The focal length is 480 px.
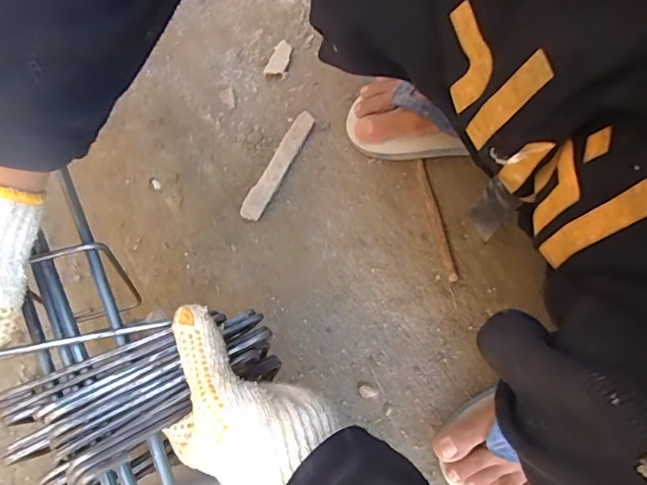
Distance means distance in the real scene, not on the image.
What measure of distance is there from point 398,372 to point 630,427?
1.158ft

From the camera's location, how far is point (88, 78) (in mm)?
245

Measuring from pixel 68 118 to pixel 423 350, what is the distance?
0.39 metres

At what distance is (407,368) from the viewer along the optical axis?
49.1 cm

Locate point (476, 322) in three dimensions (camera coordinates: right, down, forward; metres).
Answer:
(0.157, 0.084, 0.506)

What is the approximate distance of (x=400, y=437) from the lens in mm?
473

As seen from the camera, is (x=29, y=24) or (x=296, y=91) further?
(x=296, y=91)

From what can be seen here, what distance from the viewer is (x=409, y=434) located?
47.4 centimetres

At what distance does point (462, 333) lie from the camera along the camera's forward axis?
503 millimetres

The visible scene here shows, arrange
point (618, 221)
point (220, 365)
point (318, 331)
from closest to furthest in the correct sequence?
point (618, 221), point (220, 365), point (318, 331)

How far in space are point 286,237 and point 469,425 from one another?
26.3cm

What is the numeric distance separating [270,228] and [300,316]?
10.4 centimetres

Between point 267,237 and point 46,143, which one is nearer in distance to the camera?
point 46,143

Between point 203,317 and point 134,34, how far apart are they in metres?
0.16

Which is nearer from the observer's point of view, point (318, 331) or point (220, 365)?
point (220, 365)

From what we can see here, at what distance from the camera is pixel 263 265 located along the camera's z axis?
523 mm

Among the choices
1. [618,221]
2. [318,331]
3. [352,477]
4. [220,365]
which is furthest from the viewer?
[318,331]

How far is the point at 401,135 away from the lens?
1.743ft

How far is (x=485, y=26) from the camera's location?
23.3 centimetres

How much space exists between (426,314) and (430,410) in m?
0.10

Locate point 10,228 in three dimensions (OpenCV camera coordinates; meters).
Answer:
(-0.162, -0.007, 0.239)

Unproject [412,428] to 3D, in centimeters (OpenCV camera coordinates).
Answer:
(8.8, 18.7, 47.7)

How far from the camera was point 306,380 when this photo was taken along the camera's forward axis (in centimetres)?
48.2
